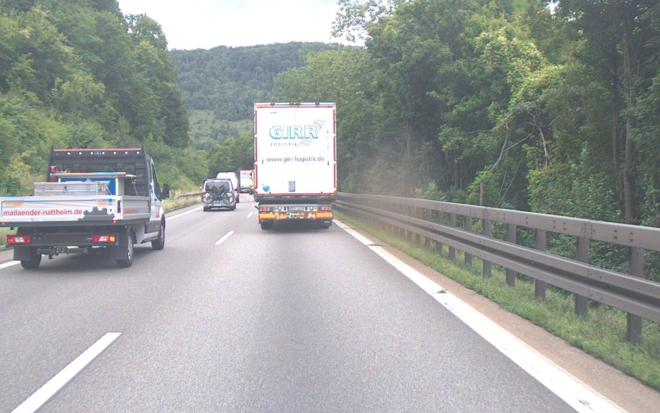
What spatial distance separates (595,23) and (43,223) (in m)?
14.3

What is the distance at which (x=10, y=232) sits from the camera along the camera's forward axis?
12.0 metres

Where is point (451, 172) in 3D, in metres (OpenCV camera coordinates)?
(6.75, -1.79, 42.23)

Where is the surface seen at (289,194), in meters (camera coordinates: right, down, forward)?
(-1.23, -0.35, 22.99)

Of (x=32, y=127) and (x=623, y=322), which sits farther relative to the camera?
(x=32, y=127)

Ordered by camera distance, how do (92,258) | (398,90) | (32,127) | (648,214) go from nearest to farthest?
(92,258)
(648,214)
(398,90)
(32,127)

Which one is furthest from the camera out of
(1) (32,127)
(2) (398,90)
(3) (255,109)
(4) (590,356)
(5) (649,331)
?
(1) (32,127)

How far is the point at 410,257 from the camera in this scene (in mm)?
16564

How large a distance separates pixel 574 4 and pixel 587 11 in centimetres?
60

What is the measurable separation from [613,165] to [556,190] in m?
1.91

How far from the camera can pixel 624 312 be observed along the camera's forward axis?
26.8 feet

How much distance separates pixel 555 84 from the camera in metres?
27.5

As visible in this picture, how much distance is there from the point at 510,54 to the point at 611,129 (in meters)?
8.35

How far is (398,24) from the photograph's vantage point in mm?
39634

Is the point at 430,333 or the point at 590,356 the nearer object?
the point at 590,356

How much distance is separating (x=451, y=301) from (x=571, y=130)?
14.1 meters

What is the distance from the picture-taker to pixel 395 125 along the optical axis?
51151 millimetres

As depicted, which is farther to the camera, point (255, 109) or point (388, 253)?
point (255, 109)

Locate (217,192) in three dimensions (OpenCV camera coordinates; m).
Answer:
(-6.77, -0.81, 45.17)

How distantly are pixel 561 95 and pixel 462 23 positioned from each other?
23.0ft

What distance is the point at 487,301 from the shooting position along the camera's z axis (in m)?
10.3

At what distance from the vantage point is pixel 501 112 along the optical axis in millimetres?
29937

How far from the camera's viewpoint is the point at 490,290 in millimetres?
10710
